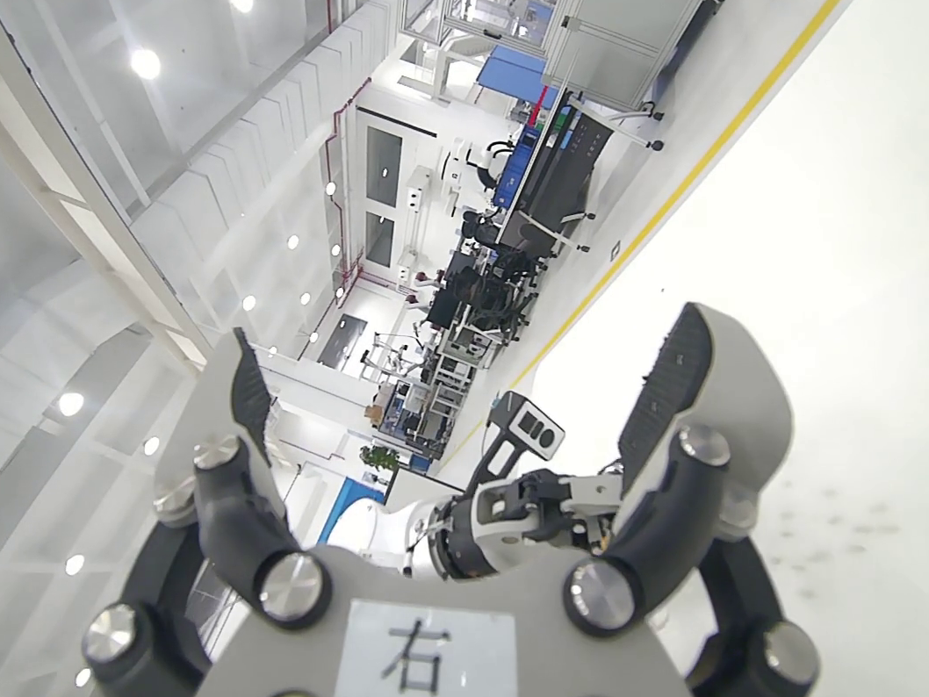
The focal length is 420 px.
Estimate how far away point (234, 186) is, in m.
4.424
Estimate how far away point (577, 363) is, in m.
0.675
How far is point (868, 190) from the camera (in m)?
0.251
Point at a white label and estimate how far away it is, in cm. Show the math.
Position in the image: (408, 658)
Edges: (343, 652), (516, 669)
Span in pixels = √((516 − 343)² + (669 − 652)²) = 174 px
Actual span ≈ 2.4 cm
Distance from the camera = focal length × actual span ÷ span in pixels = 420 × 2.4 ÷ 174 = 5.8 cm
